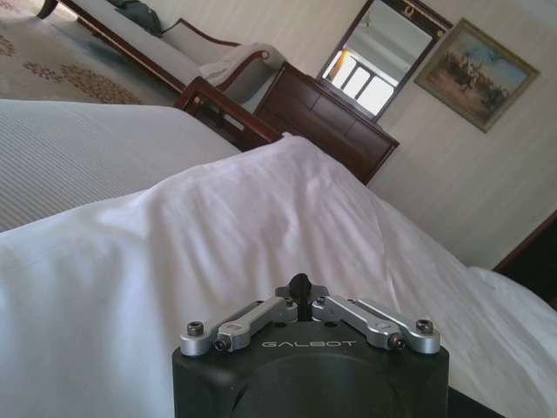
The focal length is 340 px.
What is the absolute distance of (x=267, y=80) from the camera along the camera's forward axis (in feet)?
10.02

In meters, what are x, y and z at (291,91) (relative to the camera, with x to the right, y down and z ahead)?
(0.098, -1.029, 2.883)

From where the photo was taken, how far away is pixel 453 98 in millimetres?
3080

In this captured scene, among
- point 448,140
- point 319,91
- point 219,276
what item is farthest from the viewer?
point 448,140

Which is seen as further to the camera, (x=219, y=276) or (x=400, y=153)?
(x=400, y=153)

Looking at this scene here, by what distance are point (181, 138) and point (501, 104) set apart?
306.0 centimetres

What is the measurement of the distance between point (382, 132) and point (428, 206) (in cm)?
100.7

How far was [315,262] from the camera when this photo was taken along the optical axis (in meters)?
0.50

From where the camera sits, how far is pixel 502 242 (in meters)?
3.31

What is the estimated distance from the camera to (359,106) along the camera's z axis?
126.78 inches

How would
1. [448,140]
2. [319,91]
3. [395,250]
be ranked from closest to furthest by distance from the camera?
[395,250] < [319,91] < [448,140]

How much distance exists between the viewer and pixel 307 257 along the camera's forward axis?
504 mm

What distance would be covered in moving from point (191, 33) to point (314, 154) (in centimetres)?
264.0

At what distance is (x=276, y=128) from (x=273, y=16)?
3.672 feet

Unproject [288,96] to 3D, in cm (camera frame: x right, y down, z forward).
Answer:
(6.9, -98.9, 289.7)

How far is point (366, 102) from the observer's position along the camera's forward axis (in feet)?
10.50

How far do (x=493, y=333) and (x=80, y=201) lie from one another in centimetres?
91.7

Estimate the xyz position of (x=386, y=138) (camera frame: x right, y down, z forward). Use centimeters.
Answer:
(88.3, -62.3, 283.9)

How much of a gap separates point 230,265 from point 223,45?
131.59 inches

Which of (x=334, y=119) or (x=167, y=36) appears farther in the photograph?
(x=167, y=36)

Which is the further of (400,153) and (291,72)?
(400,153)

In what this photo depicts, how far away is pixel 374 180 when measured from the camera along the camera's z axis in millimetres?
3392

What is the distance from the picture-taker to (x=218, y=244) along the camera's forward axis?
1.252 ft
